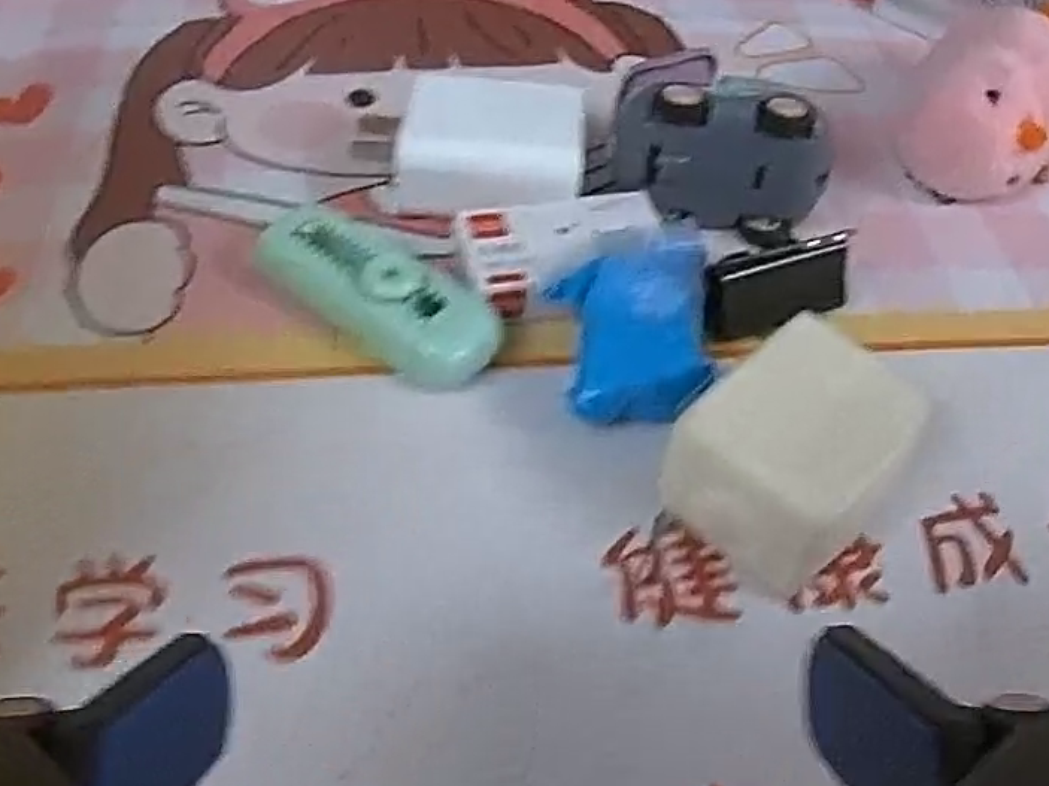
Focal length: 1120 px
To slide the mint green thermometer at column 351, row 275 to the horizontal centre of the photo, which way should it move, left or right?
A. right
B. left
A
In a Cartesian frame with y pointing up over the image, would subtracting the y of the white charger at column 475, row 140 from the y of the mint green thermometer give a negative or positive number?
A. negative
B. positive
A
